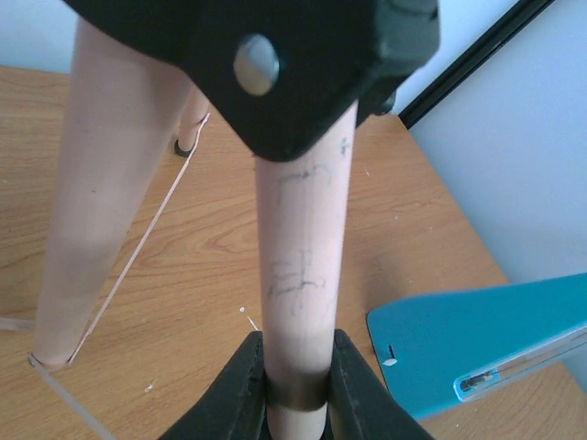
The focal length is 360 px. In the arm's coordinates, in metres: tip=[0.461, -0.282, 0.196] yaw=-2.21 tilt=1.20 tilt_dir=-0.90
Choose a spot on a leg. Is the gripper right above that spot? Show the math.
Leg: at (298, 266)
Going straight down, the gripper lands: below the picture
Gap right in the picture ≈ -0.026 m
Gap up in the picture ≈ -0.003 m
Picture right, in the arm's axes = (cos(yaw), sin(yaw)) = (cos(-2.21), sin(-2.21)) = (-0.597, -0.803)
Picture up, in the arm's axes = (-sin(yaw), cos(yaw)) = (0.803, -0.597)
Move = gap right × picture right + gap up × picture up = -0.026 × (-0.597, -0.803) + (-0.003) × (0.803, -0.597) = (0.013, 0.023) m
Target = tip + move = (0.461, -0.282) + (0.013, 0.023) = (0.474, -0.259) m
Length of the move = √(0.013² + 0.023²) = 0.026 m
Lined up (within 0.02 m)? 0.026 ≥ 0.02, so no
